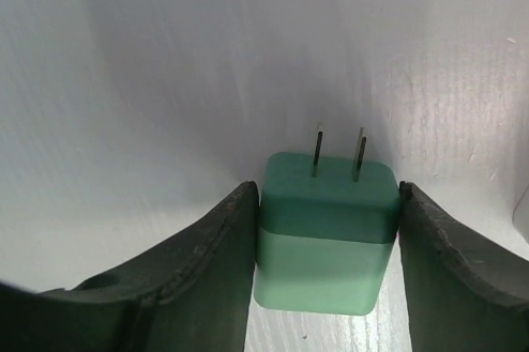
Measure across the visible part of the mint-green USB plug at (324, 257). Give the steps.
True span ≈ 4.9 cm
Opposite edges: (320, 312), (334, 157)
Span in pixels = √((334 − 320)² + (312 − 157)²) = 156 px
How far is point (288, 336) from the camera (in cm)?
18.4
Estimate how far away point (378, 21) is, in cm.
13.5
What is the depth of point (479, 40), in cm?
14.0
